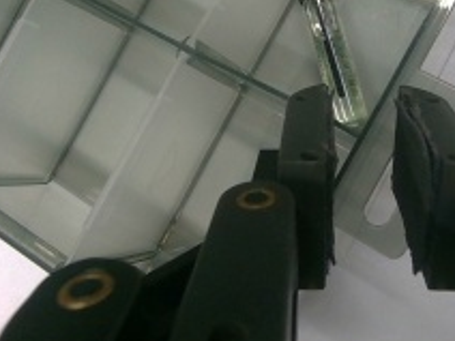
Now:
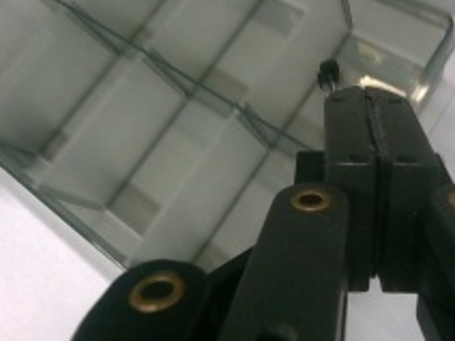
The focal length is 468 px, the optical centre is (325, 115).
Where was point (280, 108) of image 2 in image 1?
[248, 38]
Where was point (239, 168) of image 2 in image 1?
[204, 122]
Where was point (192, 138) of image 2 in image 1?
[142, 83]
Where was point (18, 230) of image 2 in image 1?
out of view
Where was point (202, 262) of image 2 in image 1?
[175, 238]
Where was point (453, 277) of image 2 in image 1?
on the gripper
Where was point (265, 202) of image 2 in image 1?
[243, 159]
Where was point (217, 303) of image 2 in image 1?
on the gripper
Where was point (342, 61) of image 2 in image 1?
out of view
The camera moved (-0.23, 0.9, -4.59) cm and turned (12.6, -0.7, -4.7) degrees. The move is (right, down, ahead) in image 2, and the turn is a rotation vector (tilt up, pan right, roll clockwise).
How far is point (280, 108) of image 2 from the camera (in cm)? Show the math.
In image 1: (248, 38)
Lens distortion: small
Corrected for the turn = (248, 38) rotated by (-12.6, 0.7, 4.7) degrees = (257, 136)
Parallax in y = 136 - 108 = 28 px
Pixels from centre = 136 - 115 = 21 px
Depth = (focal length × move down - pixels from centre × move ahead) / parallax = (468 × 0.9 - 21 × (-4.59)) / 28 = (421.2 - (-96.39)) / 28 = 517.59 / 28 = 18.5 cm
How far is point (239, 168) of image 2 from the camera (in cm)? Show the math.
In image 1: (204, 122)
Lens distortion: small
Corrected for the turn = (204, 122) rotated by (-12.6, 0.7, 4.7) degrees = (203, 217)
Parallax in y = 217 - 168 = 49 px
Pixels from centre = 217 - 115 = 102 px
Depth = (focal length × move down - pixels from centre × move ahead) / parallax = (468 × 0.9 - 102 × (-4.59)) / 49 = (421.2 - (-468.18)) / 49 = 889.38 / 49 = 18.2 cm
